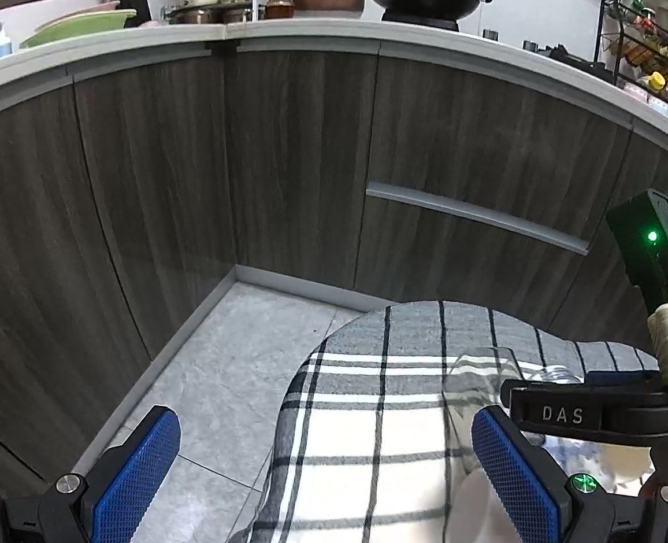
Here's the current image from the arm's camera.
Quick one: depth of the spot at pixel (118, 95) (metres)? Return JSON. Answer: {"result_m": 0.482}
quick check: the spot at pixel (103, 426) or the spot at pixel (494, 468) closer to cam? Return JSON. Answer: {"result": "spot at pixel (494, 468)"}
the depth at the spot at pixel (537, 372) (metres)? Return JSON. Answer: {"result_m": 0.326}
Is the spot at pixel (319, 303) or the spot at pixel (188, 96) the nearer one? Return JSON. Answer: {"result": "spot at pixel (188, 96)"}
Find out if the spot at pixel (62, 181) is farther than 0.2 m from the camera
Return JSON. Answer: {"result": true}
